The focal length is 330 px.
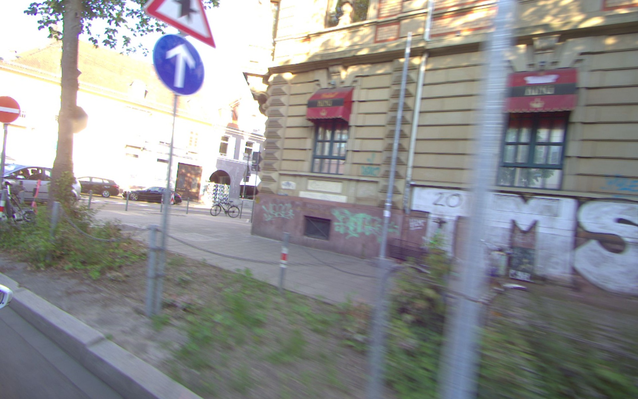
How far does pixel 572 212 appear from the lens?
6.26 m

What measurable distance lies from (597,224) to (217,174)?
38.2m

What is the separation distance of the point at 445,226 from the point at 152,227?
312 inches

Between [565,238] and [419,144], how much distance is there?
3.46m

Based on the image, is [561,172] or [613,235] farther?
[561,172]

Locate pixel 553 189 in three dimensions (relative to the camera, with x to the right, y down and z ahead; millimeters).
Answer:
(4629, -371, 6527)

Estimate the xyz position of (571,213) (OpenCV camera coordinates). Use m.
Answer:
(4.81, 0.10, 6.28)

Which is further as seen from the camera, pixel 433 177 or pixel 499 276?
pixel 433 177

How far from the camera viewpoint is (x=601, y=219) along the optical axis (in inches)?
240

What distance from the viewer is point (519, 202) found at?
22.1 ft

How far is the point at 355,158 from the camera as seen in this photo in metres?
8.70

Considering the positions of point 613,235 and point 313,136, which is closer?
point 613,235

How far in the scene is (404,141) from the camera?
785 cm

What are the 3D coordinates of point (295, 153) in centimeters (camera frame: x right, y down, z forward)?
(-75, -157, 971)

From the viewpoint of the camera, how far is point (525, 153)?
680cm

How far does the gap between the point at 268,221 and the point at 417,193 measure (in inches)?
175

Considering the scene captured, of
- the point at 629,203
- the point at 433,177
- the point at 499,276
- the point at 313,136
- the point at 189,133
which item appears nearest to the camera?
the point at 499,276

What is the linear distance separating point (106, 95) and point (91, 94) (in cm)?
110

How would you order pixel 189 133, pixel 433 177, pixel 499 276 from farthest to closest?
pixel 189 133 → pixel 433 177 → pixel 499 276

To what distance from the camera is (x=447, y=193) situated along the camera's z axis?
7.52 m

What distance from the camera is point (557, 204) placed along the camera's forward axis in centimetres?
643

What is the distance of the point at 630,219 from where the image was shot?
5902 mm

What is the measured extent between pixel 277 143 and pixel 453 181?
5.13 meters
